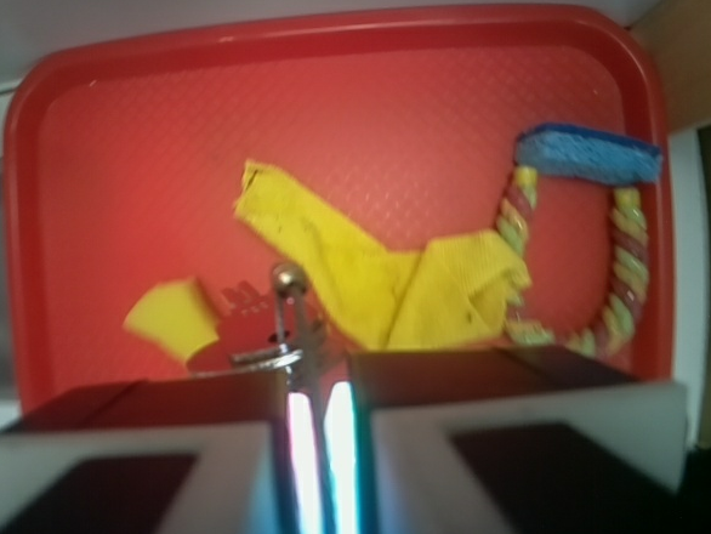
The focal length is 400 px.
Q1. What depth would a depth sensor at the camera report for the yellow cloth at (x=367, y=276) (mm)?
A1. approximately 225 mm

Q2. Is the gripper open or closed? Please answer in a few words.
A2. Closed, or nearly so

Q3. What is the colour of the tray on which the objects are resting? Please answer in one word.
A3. Red

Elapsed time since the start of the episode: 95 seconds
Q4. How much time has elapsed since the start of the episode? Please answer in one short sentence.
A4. The elapsed time is 95 seconds.

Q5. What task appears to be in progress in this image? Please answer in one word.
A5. Picking

